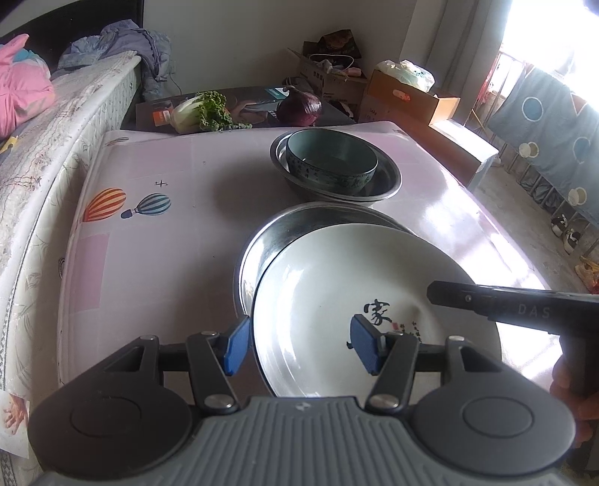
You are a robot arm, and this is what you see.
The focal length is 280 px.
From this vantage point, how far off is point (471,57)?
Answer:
98.4 centimeters.
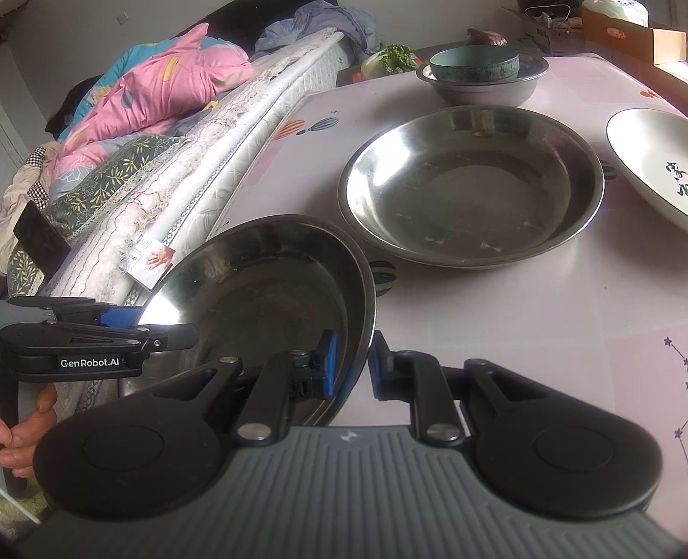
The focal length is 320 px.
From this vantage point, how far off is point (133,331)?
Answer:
15.4 centimeters.
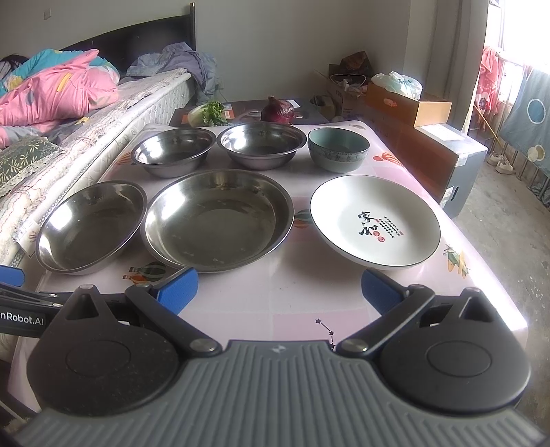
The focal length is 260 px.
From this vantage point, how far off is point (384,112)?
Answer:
105.2 centimeters.
